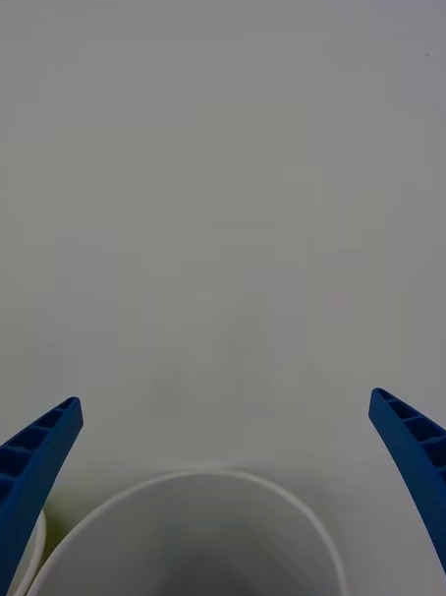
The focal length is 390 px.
Input: The surface at (312,247) is how far from the camera in millimeters?
Output: 294
Input: Give the depth of the surface at (101,59) relative to the camera. Use millimeters.
Output: 285
Input: what depth is the surface at (117,209) at
Use millimeters.
Output: 295
Input: Of the two, the surface at (392,207) and the surface at (152,409), which one is farther back?
Output: surface at (152,409)
